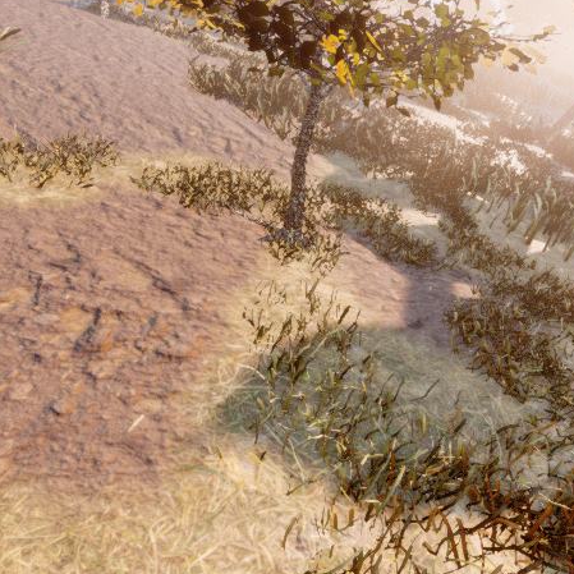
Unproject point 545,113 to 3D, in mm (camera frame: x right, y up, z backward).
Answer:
(18658, 12533, -26817)

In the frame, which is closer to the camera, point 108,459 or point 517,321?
point 108,459

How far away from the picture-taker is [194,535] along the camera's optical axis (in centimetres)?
288

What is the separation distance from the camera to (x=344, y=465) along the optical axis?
353 centimetres

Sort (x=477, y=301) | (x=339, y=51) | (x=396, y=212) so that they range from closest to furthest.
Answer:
1. (x=339, y=51)
2. (x=477, y=301)
3. (x=396, y=212)

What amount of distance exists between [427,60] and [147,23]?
18315mm

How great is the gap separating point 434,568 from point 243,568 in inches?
47.5

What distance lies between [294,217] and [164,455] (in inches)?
181

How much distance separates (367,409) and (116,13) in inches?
823

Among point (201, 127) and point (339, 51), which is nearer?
point (339, 51)

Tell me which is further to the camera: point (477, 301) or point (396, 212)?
point (396, 212)

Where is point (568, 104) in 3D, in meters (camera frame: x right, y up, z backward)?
(23.61, 15.31, -30.92)

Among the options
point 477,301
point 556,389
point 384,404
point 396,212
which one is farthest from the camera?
point 396,212

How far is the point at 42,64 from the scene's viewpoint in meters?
10.6

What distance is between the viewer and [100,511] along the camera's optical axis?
2909 millimetres

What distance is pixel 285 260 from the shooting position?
6.65 metres

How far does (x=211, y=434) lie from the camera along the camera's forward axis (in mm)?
3564

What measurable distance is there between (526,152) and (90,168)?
61.8 ft

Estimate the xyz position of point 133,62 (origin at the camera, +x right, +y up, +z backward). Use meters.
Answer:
(-4.93, 7.33, -13.18)

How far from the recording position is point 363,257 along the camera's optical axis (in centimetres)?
731

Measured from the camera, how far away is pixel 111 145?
863 cm

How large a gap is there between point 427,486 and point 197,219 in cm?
549

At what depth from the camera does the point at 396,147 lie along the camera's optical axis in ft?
40.3
